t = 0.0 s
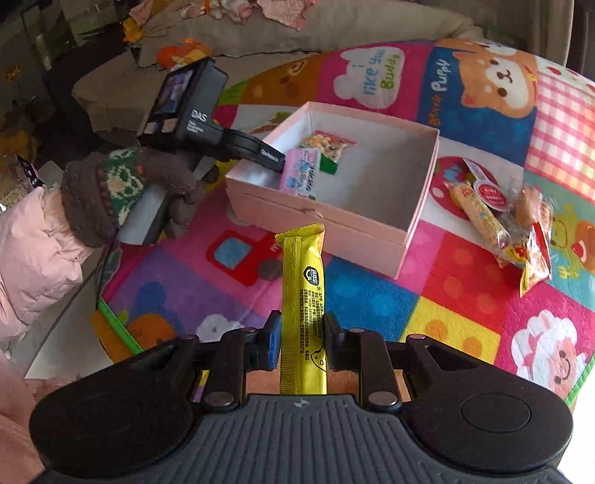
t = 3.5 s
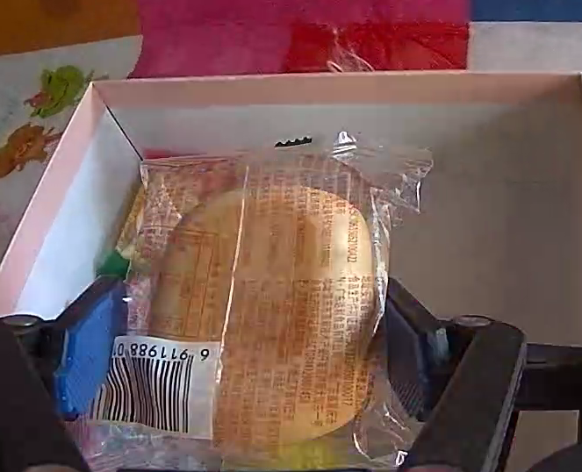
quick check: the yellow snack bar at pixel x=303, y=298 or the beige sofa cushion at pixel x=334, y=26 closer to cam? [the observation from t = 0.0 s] the yellow snack bar
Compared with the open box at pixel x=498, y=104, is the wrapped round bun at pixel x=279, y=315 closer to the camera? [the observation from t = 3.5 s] yes
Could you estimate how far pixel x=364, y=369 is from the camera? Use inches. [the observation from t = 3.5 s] 4.8 inches
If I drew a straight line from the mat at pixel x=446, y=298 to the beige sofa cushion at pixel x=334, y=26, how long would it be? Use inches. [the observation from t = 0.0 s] 44.3 inches
